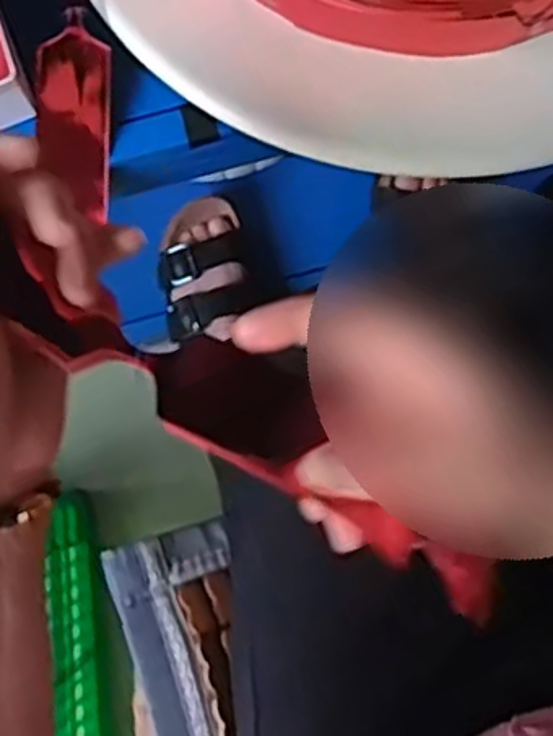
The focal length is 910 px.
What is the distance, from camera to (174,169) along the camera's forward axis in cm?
46.3

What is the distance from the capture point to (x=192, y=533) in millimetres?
610

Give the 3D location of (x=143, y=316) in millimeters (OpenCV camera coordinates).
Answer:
(-140, -59, 961)

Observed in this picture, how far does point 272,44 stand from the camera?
436mm

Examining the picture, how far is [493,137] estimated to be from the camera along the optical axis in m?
0.460

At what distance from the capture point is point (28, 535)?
32.3cm

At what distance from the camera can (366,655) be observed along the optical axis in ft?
1.659

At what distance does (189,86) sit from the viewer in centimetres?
43.9

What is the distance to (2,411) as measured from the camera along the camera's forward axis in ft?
0.965

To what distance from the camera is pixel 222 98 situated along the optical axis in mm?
438

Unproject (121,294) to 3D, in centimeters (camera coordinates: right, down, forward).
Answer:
(-16.6, -8.1, 97.0)
